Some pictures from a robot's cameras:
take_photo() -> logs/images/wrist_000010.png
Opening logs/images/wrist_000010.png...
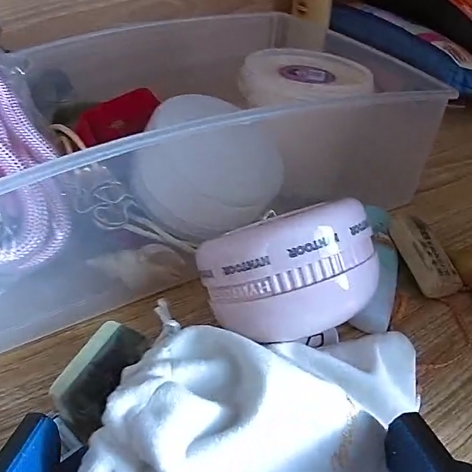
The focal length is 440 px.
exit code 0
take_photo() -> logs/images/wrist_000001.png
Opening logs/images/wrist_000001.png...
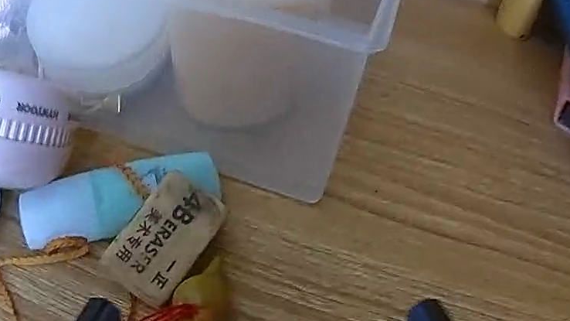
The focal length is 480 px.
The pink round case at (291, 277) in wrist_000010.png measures 38 mm across.
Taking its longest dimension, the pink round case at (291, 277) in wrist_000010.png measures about 56 mm.
